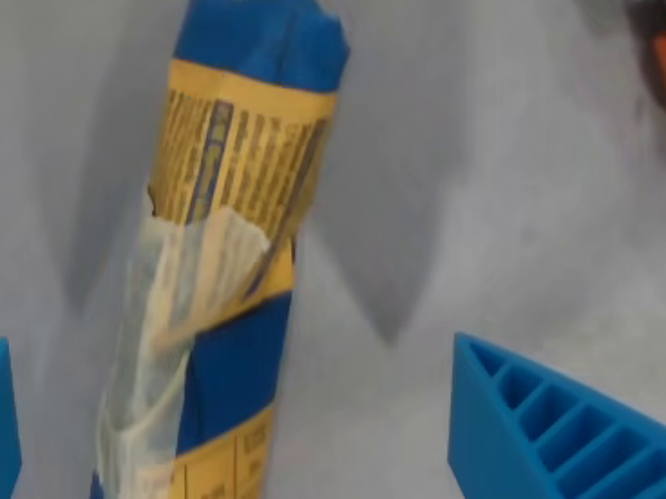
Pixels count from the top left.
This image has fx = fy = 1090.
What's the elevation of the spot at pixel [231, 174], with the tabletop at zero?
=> It's 0.037 m up.
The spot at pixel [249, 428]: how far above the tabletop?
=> It's 0.019 m up.
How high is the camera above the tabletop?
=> The camera is at 0.209 m.
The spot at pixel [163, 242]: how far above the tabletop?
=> Its height is 0.034 m.
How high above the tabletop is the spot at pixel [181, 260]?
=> It's 0.035 m up.
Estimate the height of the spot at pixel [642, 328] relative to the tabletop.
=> Its height is 0.000 m.
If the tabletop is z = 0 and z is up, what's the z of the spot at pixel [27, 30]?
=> Its height is 0.000 m.
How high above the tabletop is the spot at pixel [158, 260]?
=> It's 0.034 m up.
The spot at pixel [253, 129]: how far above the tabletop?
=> It's 0.037 m up.
